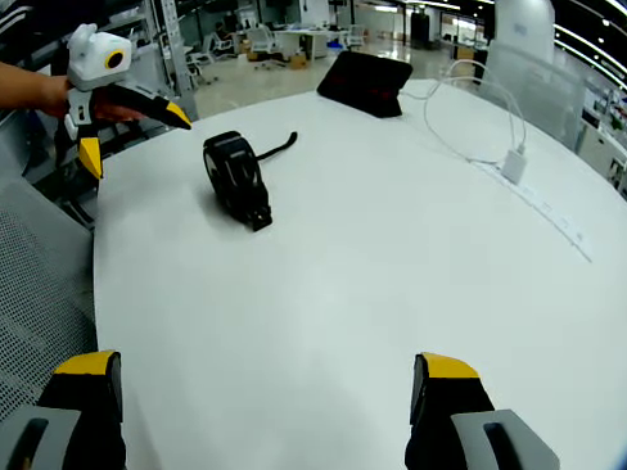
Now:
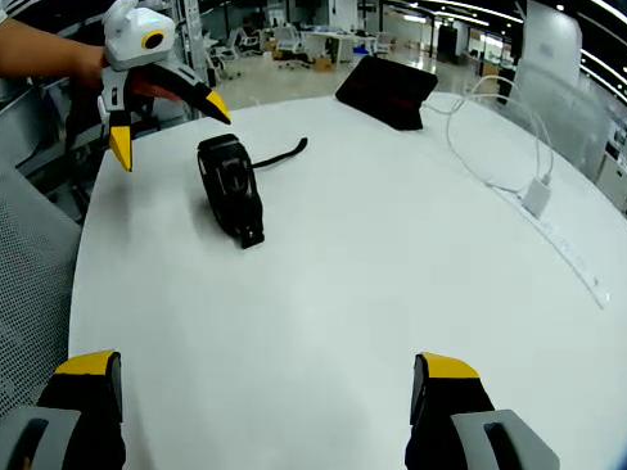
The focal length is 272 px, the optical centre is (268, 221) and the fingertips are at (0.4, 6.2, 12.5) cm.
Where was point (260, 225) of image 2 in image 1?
[268, 209]
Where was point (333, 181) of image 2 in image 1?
[326, 168]
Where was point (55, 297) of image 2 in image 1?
[75, 302]
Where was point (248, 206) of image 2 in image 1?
[255, 193]
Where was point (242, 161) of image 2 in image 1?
[247, 153]
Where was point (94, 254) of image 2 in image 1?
[110, 256]
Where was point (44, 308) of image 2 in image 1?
[65, 315]
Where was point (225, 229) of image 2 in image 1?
[235, 216]
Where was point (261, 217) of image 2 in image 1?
[267, 203]
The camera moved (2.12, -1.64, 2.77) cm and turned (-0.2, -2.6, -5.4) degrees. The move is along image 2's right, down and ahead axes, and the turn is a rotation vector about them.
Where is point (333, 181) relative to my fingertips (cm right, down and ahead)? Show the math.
Match in image 1: (326, 168)
Lens distortion: small
Without the rotation = (326, 168) rotated by (0.2, 2.6, 5.4) degrees = (344, 173)
Disparity in x = 344 − 333 = 11 px
Pixels from centre = 344 − 268 = 76 px
Depth = (focal length × move right − pixels from centre × move ahead) ÷ disparity = (272 × 2.12 − 76 × 2.77) ÷ 11 = (576.64 − 210.52) ÷ 11 = 366.12 ÷ 11 = 33.3 cm
Right of the camera ≈ 8.1 cm
Down from the camera ≈ -5.0 cm
From the fingertips = (right, down, depth) − fingertips = (8.1, -5.0, 33.3) − (0.4, 6.2, 12.5) = (7.7, -11.2, 20.8) cm
Is that point where the fingertips would close? no
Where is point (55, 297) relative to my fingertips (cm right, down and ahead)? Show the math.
Match in image 1: (75, 302)
Lens distortion: too large to triangulate
Depth by eye ≈ 22.2 cm
Right of the camera ≈ -23.3 cm
Down from the camera ≈ 8.3 cm
From the fingertips = (right, down, depth) − fingertips = (-23.3, 8.3, 22.2) − (0.4, 6.2, 12.5) = (-23.7, 2.1, 9.7) cm
Is that point where the fingertips would close? no
